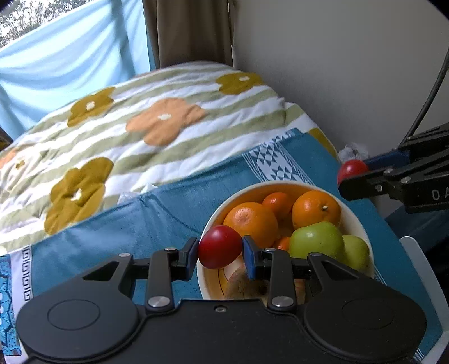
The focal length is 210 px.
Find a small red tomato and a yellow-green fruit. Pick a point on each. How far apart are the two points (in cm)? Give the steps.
Small red tomato: at (220, 245), depth: about 13.7 cm
Yellow-green fruit: at (356, 248), depth: about 17.7 cm
Difference across the image: about 14.0 cm
Depth difference = 17.7 - 13.7 = 4.0 cm
Total distance = sqrt(difference across the image^2 + depth difference^2) = sqrt(14.0^2 + 4.0^2) = 14.6 cm
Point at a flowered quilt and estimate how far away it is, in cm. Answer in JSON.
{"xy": [156, 128], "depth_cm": 68.0}
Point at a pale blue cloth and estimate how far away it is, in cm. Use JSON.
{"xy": [94, 47], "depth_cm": 88.6}
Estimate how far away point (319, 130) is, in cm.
62.4
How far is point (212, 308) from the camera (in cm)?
6.1
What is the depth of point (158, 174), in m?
0.576
